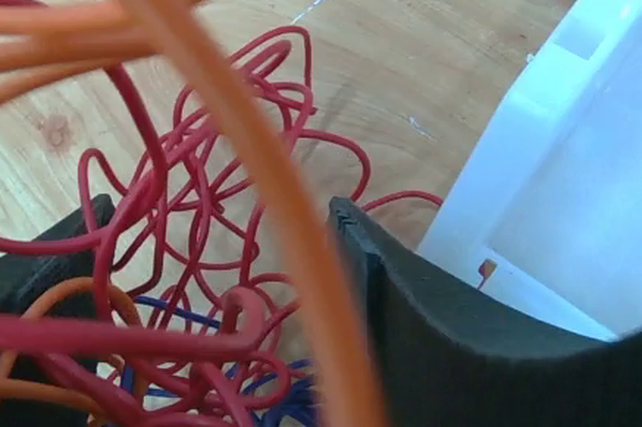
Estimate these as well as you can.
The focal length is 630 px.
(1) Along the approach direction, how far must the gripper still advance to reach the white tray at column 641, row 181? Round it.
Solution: 0.02 meters.
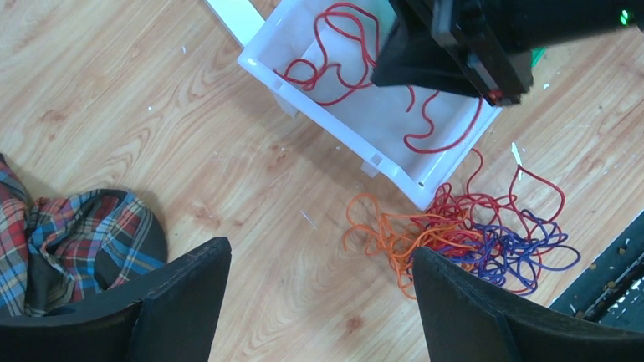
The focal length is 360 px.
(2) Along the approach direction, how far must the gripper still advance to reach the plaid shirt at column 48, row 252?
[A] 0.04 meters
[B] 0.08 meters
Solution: B
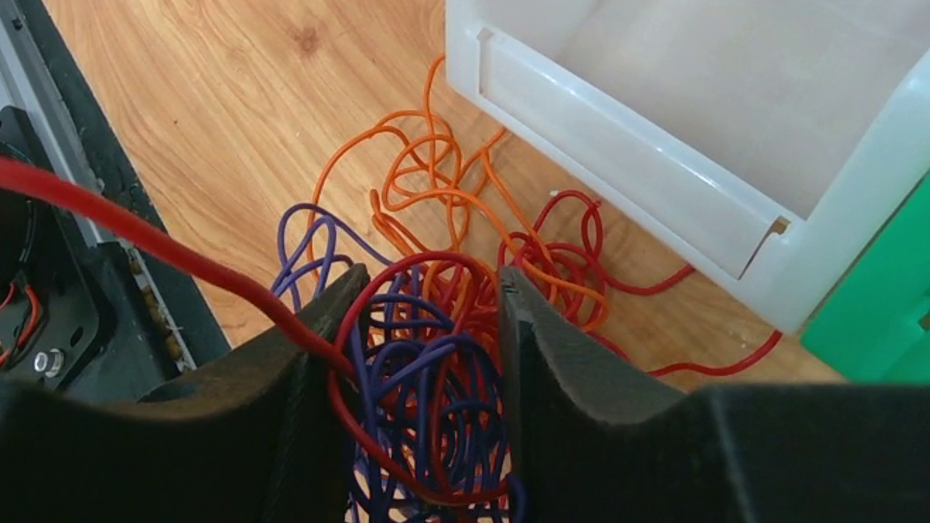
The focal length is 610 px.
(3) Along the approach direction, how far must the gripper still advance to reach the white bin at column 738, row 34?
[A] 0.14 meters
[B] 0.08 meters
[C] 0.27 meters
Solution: B
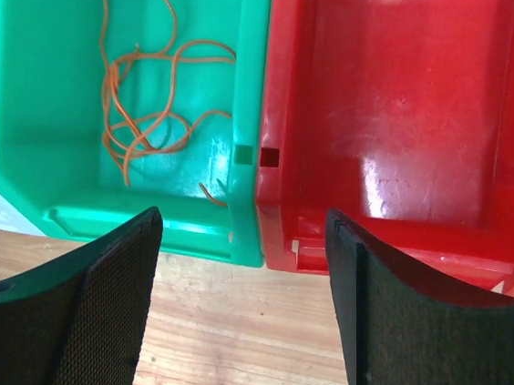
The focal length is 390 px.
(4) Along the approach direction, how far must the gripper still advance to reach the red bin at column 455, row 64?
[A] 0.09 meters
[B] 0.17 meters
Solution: A
